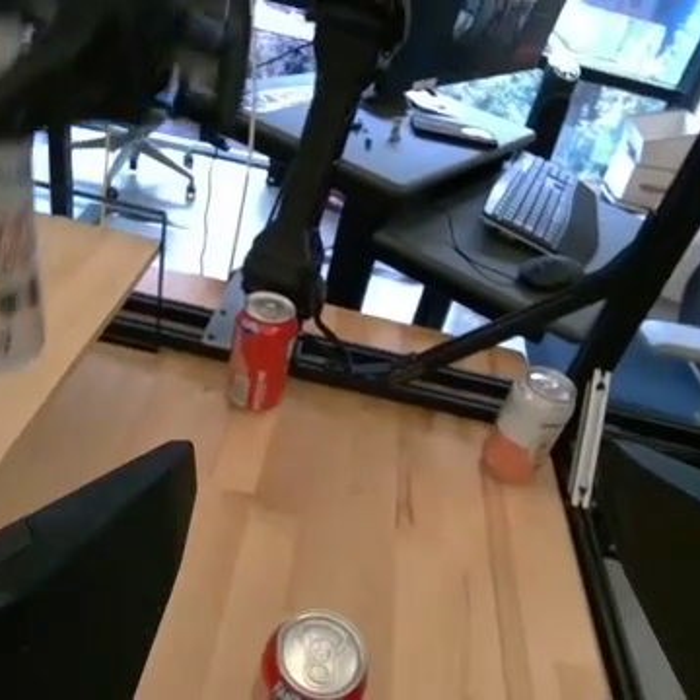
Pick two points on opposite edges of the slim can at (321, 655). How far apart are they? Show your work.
True size ≈ 6.1 cm
Endpoints: (263, 655), (366, 655)
Size in pixels = 366 − 263 = 103 px
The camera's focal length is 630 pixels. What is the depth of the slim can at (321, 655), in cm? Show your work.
Distance = focal length × true size / size in pixels = 630 × 6.1 / 103 = 37.3 cm
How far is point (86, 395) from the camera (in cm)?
65.9
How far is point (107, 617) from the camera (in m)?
0.077
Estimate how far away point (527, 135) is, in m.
1.331
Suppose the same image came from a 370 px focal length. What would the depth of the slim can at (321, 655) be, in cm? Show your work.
Distance = focal length × true size / size in pixels = 370 × 6.1 / 103 = 21.9 cm
